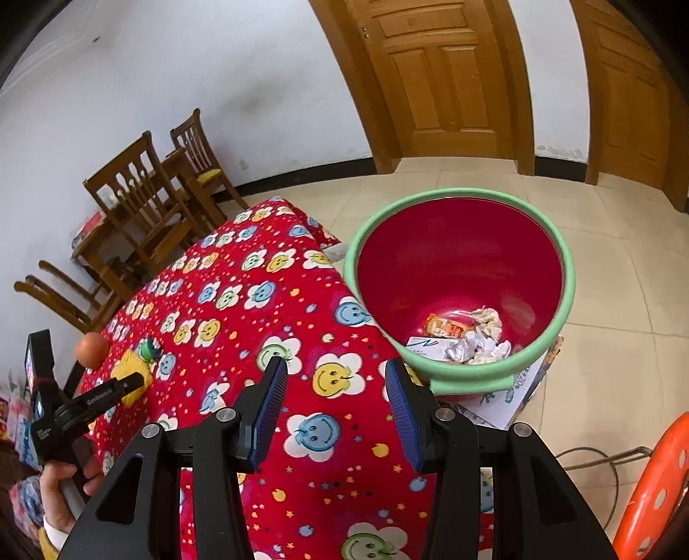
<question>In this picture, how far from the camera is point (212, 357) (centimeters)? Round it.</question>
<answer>24cm</answer>
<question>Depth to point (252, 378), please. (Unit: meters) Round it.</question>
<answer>0.20m</answer>
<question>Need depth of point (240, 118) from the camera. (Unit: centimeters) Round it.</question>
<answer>155cm</answer>
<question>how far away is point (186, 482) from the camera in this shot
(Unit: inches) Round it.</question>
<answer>6in</answer>
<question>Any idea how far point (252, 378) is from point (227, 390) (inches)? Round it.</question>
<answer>1in</answer>
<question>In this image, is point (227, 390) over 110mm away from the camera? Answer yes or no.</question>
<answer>yes</answer>
